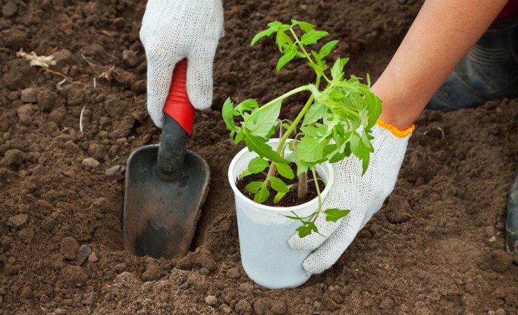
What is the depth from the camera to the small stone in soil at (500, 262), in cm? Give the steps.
Opposite edges: (488, 260), (512, 260)
True size across the line of sight ~ 2.3 cm
Size in the image = 512 - 488 = 24 px
Focal length ~ 1050 px
Distance from the camera = focal length * true size / size in the image = 1050 * 2.3 / 24 = 100.6 cm
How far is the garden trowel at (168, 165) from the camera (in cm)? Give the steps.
Opposite edges: (182, 59), (157, 258)
True size across the line of sight ~ 20.6 cm
Size in the image = sqrt((182 - 157)**2 + (258 - 59)**2) = 201 px
Distance from the camera = focal length * true size / size in the image = 1050 * 20.6 / 201 = 107.6 cm
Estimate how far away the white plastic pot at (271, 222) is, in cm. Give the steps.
Opposite edges: (256, 154), (256, 284)
True size across the line of sight ~ 11.6 cm
Size in the image = 284 - 154 = 130 px
Distance from the camera = focal length * true size / size in the image = 1050 * 11.6 / 130 = 93.7 cm
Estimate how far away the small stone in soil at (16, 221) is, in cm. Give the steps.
Opposite edges: (7, 223), (28, 217)
True size across the line of sight ~ 2.1 cm
Size in the image = sqrt((28 - 7)**2 + (223 - 217)**2) = 22 px
Distance from the camera = focal length * true size / size in the image = 1050 * 2.1 / 22 = 100.2 cm
